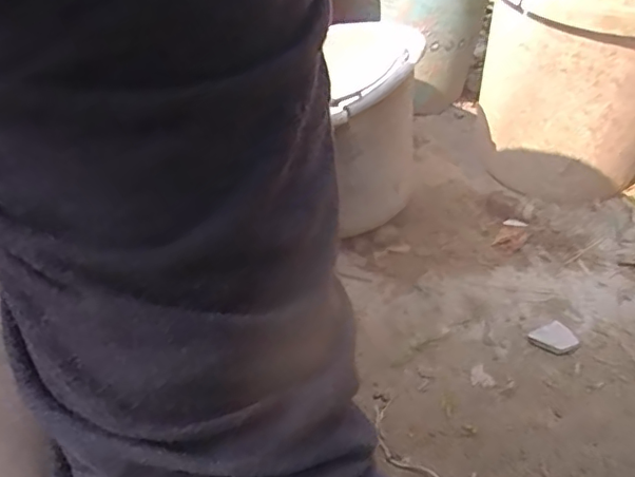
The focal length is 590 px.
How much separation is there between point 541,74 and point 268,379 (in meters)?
0.737

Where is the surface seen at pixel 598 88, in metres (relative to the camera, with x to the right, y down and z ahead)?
(0.365, -0.194, 0.757)

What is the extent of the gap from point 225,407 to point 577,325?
0.621m

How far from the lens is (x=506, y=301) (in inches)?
28.12

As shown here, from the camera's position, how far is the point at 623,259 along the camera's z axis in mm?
780

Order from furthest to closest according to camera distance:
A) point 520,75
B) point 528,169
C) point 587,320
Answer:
point 528,169
point 520,75
point 587,320

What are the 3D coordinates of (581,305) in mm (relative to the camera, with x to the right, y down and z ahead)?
(326, 83, 707)

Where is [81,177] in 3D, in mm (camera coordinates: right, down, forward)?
(-53, -13, 139)

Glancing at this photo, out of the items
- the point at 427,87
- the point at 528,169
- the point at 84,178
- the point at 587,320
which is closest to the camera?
the point at 84,178

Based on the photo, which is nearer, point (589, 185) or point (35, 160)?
point (35, 160)

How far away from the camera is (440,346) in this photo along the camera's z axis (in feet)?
2.168

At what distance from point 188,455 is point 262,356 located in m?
0.032

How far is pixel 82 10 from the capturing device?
13.4 centimetres

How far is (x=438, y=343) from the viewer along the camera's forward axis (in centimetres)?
66.5

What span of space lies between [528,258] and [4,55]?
0.746 metres

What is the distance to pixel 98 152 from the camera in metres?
0.138

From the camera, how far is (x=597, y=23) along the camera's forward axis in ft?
2.262

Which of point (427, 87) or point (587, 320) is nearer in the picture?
point (587, 320)

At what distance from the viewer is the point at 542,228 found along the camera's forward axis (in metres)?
0.840

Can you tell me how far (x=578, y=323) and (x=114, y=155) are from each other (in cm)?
66.0

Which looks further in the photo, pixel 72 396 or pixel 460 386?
pixel 460 386

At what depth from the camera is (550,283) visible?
0.745m
